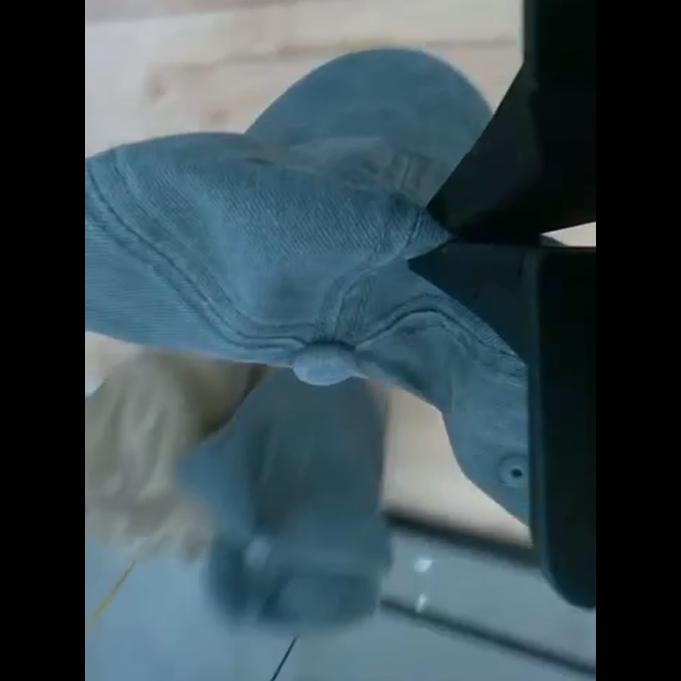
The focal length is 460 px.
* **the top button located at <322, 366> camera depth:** 124 millimeters
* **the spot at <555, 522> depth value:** 36 millimeters
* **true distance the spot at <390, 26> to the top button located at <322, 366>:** 390 millimeters
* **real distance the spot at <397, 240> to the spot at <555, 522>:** 68 millimeters
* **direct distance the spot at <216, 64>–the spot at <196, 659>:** 2661 millimeters
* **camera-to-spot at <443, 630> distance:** 1727 millimeters
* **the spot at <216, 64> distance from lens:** 449 millimeters
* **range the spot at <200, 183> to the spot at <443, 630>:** 1985 millimeters
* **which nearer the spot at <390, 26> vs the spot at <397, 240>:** the spot at <397, 240>
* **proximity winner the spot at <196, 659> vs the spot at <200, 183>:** the spot at <200, 183>
